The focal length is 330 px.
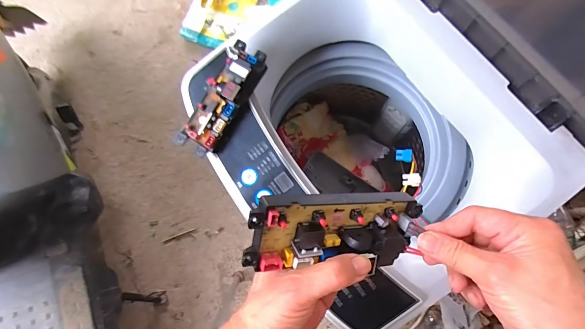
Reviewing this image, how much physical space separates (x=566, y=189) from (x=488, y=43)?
0.218 meters

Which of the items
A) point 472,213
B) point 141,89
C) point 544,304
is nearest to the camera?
point 544,304

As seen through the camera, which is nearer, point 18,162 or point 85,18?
point 18,162

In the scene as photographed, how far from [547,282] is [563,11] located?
1347mm

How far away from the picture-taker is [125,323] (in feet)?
3.349

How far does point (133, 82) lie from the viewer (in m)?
1.298

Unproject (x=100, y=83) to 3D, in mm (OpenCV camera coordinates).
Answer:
(-740, -311, 1262)

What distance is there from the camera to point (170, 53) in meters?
1.323

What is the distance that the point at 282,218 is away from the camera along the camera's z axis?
0.240 meters

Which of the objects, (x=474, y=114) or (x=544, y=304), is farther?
(x=474, y=114)

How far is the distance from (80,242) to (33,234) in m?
0.100

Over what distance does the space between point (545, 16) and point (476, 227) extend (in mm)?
1346

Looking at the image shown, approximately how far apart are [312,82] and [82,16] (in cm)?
128.1

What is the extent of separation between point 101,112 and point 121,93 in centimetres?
10.5

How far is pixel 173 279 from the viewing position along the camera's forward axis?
46.11 inches

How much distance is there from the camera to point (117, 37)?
1.317 meters

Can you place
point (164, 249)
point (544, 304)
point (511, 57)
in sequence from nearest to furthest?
point (544, 304)
point (511, 57)
point (164, 249)

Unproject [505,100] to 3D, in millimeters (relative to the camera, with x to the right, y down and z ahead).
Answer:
(279, -83, 428)

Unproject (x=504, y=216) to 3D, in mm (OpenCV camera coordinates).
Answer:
(162, 40, 250)

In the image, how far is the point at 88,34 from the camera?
4.337 feet

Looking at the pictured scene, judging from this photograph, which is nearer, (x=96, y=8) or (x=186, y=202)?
(x=186, y=202)

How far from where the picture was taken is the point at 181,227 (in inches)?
46.95

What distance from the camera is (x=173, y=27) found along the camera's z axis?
4.330 feet
